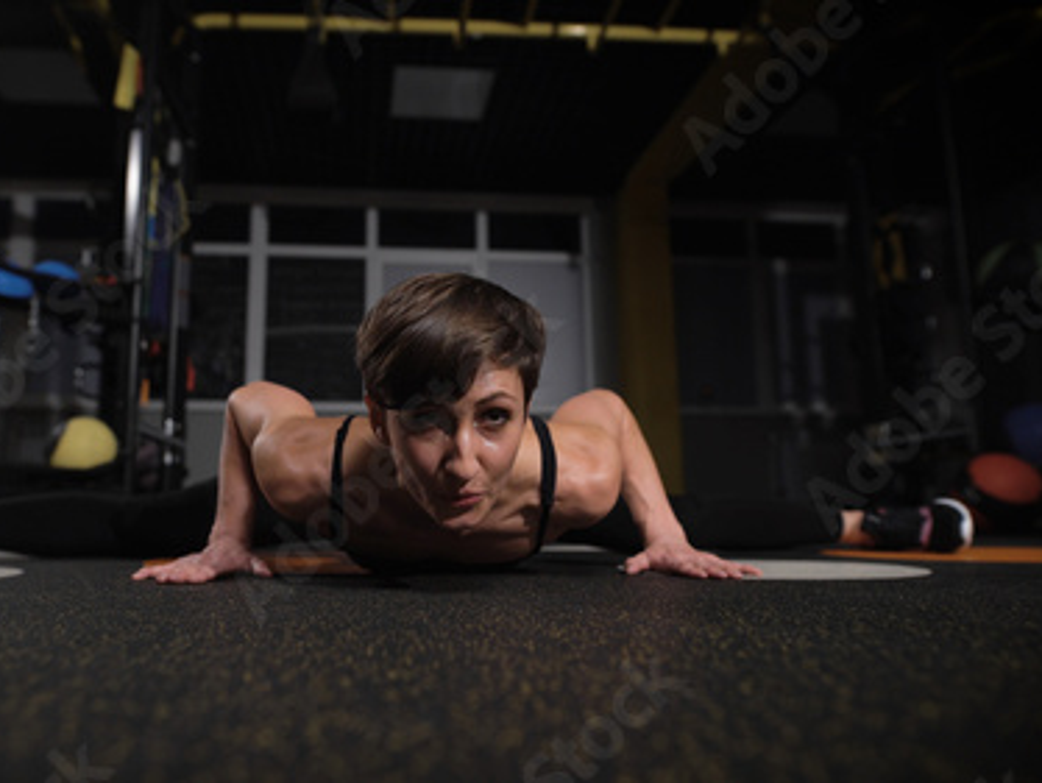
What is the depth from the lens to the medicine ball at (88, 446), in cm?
360.6
